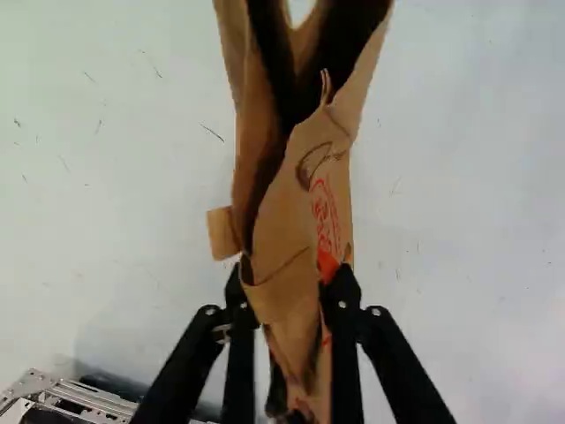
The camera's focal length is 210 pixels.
Measured from the camera, pixel (362, 264) is 435 mm away.
The depth of pixel (132, 30) is 315 mm.
Measured from the camera, pixel (458, 211) is 420 mm away.
Straight-line distance, pixel (219, 395) to pixel (362, 264): 461 mm.
